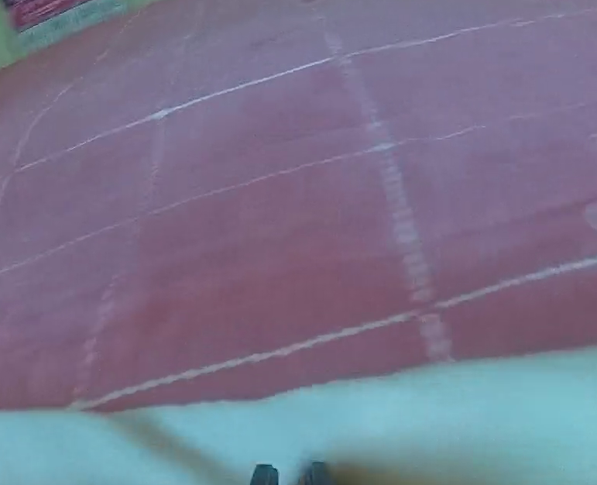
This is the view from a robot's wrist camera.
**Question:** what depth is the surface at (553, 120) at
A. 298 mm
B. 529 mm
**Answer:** A.

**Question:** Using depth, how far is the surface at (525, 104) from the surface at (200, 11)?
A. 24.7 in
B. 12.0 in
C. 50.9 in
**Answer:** A.

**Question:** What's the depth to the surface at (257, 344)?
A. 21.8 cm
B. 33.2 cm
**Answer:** A.

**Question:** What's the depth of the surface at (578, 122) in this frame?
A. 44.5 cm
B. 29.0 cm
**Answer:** B.

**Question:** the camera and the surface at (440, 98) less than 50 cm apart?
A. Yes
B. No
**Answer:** A.

